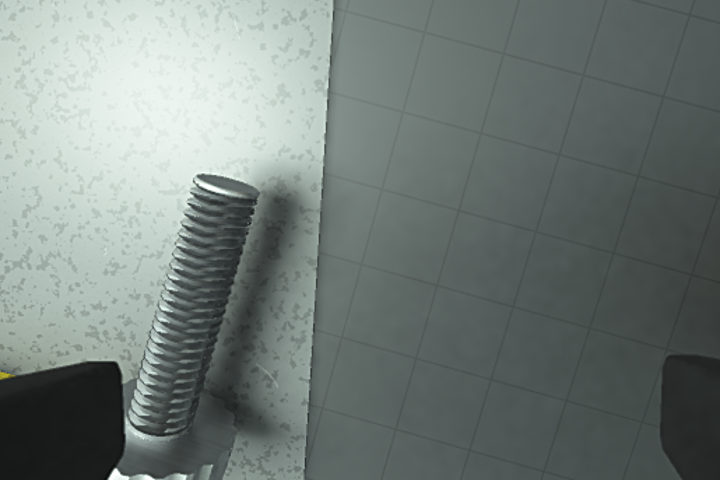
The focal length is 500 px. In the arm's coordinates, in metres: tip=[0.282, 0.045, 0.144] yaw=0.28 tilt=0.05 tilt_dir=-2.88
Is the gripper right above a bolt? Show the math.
Bolt: at (178, 364)
Spot straight below the gripper: (402, 279)
Gap right in the picture ~ -0.065 m
Gap up in the picture ~ -0.016 m
Picture right, in the arm's axes = (cos(yaw), sin(yaw)) = (cos(0.28), sin(0.28)) = (0.961, 0.276)
Picture up, in the arm's axes = (-sin(yaw), cos(yaw)) = (-0.276, 0.961)
Move = gap right * picture right + gap up * picture up = -0.065 * (0.961, 0.276) + (-0.016) * (-0.276, 0.961) = (-0.058, -0.033) m
New position = tip + move = (0.282, 0.045) + (-0.058, -0.033) = (0.224, 0.012) m
Distance to move = sqrt((-0.058)**2 + (-0.033)**2) = 0.067 m
Lined up (within 0.02 m)? 0.067 >= 0.02, so no
